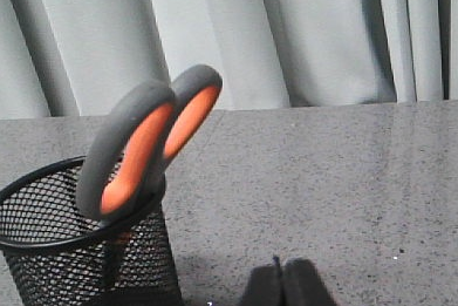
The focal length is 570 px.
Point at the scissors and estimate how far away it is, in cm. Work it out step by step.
Pixel: (158, 116)
Edges: (89, 217), (191, 66)
Apparent span = √((191 − 89)² + (217 − 66)²) = 182 px
Physical span ≈ 7.3 cm
Distance from the camera = focal length × physical span ÷ apparent span = 570 × 7.3 ÷ 182 = 22.9 cm
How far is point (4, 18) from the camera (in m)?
0.631
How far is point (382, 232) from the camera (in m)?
0.393
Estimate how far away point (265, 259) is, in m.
0.380
